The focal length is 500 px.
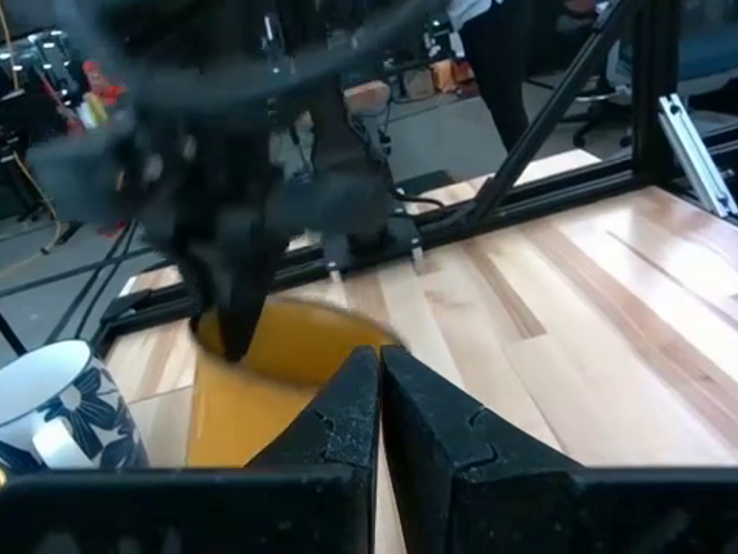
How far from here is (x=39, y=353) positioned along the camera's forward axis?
32.6 centimetres

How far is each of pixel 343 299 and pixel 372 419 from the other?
534mm

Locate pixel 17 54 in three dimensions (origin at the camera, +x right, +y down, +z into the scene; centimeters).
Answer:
(-276.8, -175.4, 368.1)

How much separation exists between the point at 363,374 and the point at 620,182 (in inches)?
26.69

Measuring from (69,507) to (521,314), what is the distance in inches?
19.67

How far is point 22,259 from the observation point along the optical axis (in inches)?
156.22

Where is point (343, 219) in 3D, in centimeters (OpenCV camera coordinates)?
(-1.1, -2.3, 20.3)

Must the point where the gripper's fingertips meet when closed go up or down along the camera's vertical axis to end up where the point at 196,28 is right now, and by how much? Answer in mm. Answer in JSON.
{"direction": "up", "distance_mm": 113}

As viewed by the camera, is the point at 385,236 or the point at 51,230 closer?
the point at 385,236

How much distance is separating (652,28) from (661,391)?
422 mm

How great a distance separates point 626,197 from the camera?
0.66 meters

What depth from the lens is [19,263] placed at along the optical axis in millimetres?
3857

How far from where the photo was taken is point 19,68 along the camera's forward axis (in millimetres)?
3686

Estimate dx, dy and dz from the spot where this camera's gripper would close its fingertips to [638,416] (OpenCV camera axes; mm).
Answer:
(192, 80, 260)

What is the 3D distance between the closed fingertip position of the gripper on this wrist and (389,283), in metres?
0.50

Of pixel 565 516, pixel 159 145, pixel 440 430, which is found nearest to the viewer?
pixel 565 516

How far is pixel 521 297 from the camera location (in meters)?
0.53

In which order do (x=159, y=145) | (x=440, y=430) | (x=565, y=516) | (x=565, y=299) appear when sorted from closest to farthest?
(x=565, y=516) < (x=440, y=430) < (x=159, y=145) < (x=565, y=299)

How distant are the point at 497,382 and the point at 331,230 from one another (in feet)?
0.92

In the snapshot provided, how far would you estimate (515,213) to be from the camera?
66.1cm

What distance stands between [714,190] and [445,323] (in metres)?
0.34

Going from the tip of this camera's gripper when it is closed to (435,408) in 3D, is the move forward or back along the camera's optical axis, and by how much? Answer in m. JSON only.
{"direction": "back", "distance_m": 0.035}

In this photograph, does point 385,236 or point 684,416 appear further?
point 385,236

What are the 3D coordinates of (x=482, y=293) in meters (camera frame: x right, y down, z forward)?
(0.121, 0.018, 0.549)

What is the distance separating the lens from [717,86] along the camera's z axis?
2.54 m

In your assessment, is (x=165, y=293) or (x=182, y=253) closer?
(x=182, y=253)

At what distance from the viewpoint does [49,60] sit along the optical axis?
146.96 inches
